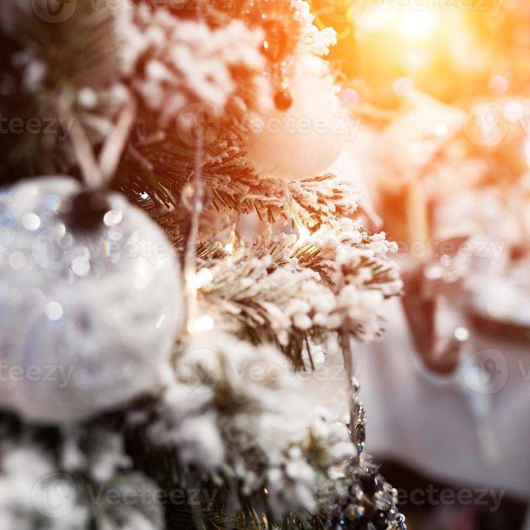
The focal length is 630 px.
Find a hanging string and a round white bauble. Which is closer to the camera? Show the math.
Hanging string: at (192, 235), depth: about 29.7 cm
Round white bauble: at (58, 303), depth: about 23.2 cm
Comparison: 23.2 < 29.7
Answer: round white bauble
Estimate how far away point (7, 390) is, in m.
0.240
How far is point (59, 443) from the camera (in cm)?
25.6
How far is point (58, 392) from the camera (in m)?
0.236
